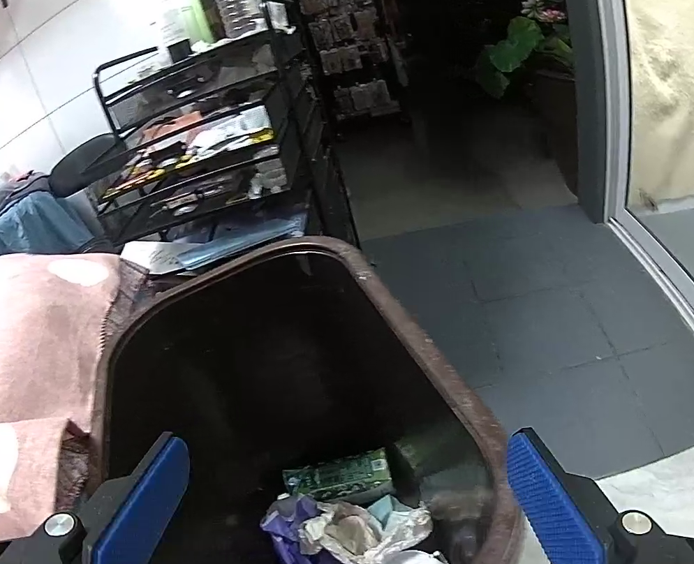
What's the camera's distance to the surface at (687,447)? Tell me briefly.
650 mm or so.
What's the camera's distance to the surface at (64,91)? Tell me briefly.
1060 mm or so.
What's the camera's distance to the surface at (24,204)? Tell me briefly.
968 mm or so.
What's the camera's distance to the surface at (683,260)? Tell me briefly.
1014 mm or so.
